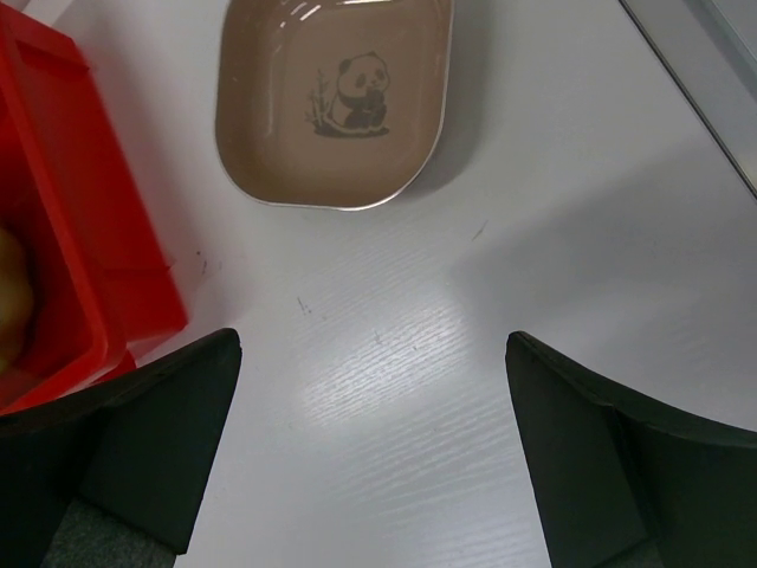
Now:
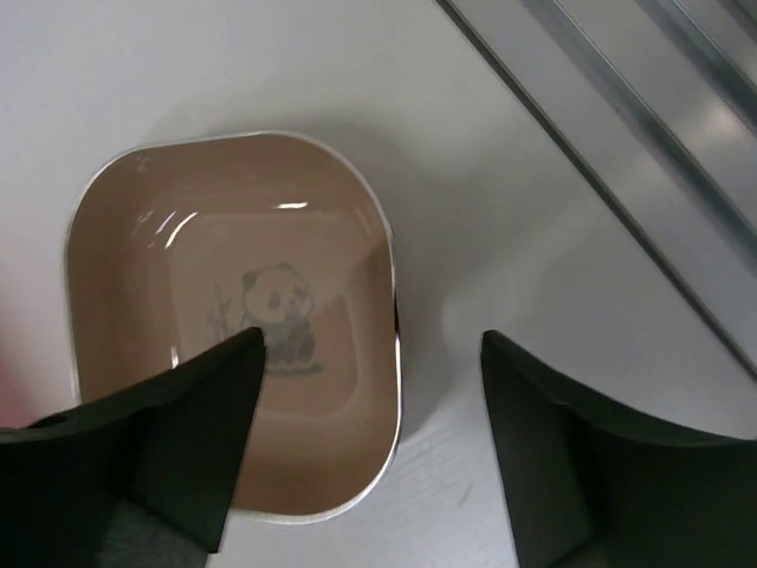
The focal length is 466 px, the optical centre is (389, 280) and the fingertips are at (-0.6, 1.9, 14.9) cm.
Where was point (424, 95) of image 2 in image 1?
out of view
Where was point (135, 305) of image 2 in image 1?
[260, 77]
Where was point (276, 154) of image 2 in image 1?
out of view
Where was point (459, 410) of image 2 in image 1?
[487, 163]
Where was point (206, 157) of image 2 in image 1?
out of view
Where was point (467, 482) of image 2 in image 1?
[484, 219]
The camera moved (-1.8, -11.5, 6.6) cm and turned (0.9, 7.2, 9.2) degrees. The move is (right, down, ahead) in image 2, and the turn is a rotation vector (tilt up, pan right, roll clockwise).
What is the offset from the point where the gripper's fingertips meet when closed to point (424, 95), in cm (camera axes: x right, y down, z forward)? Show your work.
In image 1: out of view, so can't triangulate
Depth ~ 18.2 cm
Right of the camera = (x - centre x) * depth / focal length = (424 - 389) * 18.2 / 466 = 1.4 cm
Down from the camera = (y - centre y) * depth / focal length = (95 - 280) * 18.2 / 466 = -7.2 cm
Offset = (right, down, depth) - fingertips = (1.4, -7.2, 18.2) - (-0.6, 1.9, 14.9) = (2.0, -9.1, 3.3) cm
Between the fingers? no
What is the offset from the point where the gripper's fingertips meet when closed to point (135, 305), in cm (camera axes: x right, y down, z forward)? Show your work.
In image 1: (260, 77)
Lens distortion: small
Without the rotation = (260, 77) rotated by (-0.9, -7.2, -9.2) degrees = (163, 105)
Disparity in y = 105 - 305 = -200 px
Pixels from centre = 105 - 280 = -175 px
Depth = (focal length * move down - pixels from centre * move ahead) / disparity = (466 * (-11.5) - (-175) * 6.6) / (-200) = (-5359 - (-1155)) / (-200) = -4204 / (-200) = 21.0 cm
Right of the camera ~ -11.6 cm
Down from the camera ~ 1.1 cm
Offset = (right, down, depth) - fingertips = (-11.6, 1.1, 21.0) - (-0.6, 1.9, 14.9) = (-11.0, -0.8, 6.1) cm
Between the fingers? no
